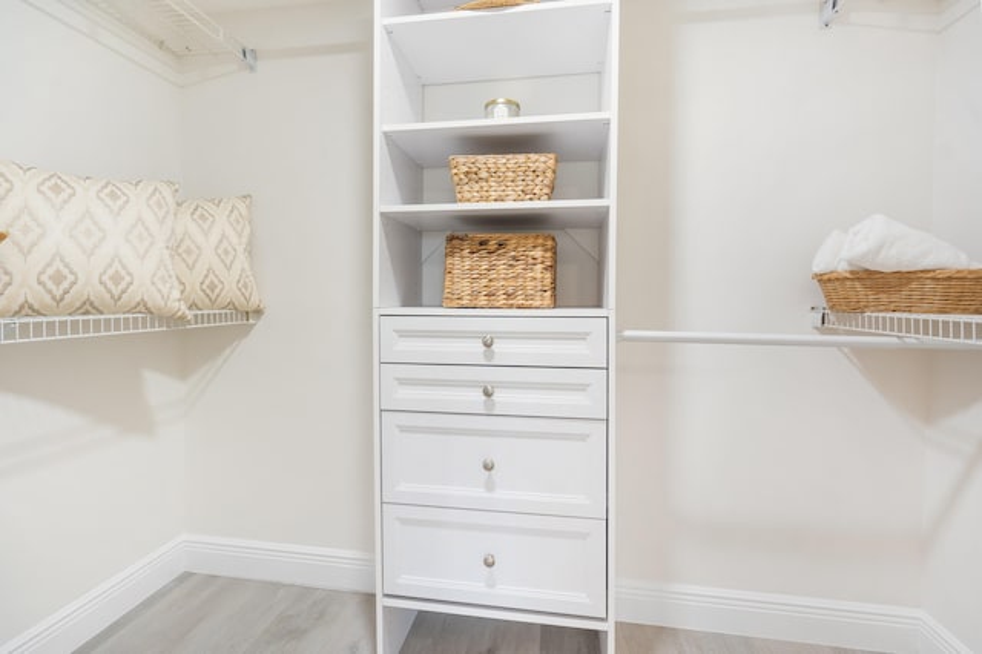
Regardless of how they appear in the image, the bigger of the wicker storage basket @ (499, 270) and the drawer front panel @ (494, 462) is the drawer front panel.
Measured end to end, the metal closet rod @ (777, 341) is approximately 0.89 metres.
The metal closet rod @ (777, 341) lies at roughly 1.44 metres from the camera.
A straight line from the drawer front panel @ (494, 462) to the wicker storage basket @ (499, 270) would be 0.53 metres long.
